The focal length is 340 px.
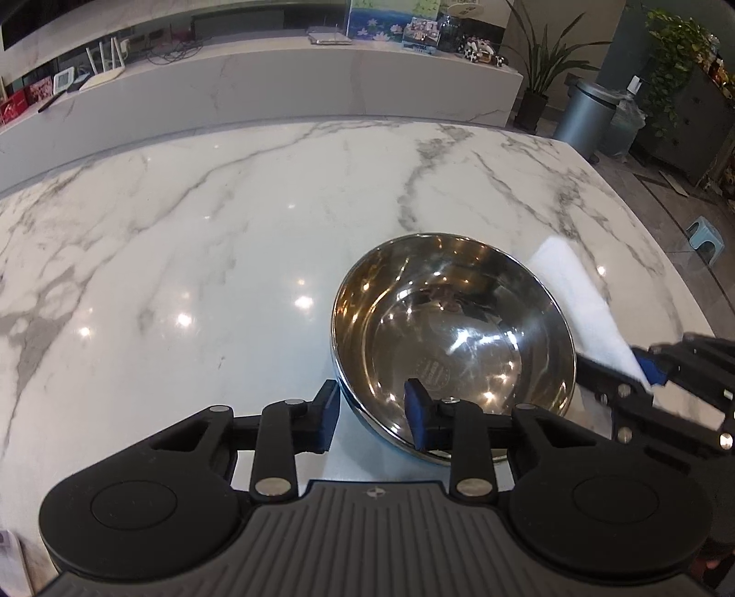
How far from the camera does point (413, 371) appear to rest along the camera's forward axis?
0.173 meters

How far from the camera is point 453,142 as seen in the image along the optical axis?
1.346 ft

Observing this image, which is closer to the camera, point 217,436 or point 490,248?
point 217,436

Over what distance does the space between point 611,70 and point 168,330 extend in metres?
2.400

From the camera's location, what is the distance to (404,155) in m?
0.370

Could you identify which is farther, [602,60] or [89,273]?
[602,60]

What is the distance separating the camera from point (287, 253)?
0.262 meters

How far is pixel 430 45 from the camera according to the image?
1083 millimetres

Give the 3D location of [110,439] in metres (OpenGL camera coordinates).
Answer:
(-0.168, -0.085, -0.158)

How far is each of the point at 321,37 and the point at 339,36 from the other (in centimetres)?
7.9

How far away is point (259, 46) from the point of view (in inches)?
37.65

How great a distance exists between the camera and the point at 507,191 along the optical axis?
1.188 ft

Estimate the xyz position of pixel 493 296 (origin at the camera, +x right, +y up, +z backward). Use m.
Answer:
(0.069, 0.005, -0.191)

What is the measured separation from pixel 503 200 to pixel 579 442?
0.328m

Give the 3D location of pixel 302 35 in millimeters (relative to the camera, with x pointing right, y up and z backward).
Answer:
(-301, 1132, -1082)

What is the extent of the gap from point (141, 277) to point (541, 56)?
5.826 feet

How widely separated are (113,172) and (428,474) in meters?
0.449

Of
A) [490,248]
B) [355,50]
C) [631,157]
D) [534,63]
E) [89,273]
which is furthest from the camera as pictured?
[631,157]

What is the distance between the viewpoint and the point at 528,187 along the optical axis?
14.87 inches

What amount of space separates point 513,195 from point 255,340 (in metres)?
0.317

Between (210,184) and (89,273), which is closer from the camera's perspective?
(89,273)

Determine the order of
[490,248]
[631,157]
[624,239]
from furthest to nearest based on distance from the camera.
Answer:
[631,157], [624,239], [490,248]

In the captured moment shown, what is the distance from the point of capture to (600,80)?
1399mm
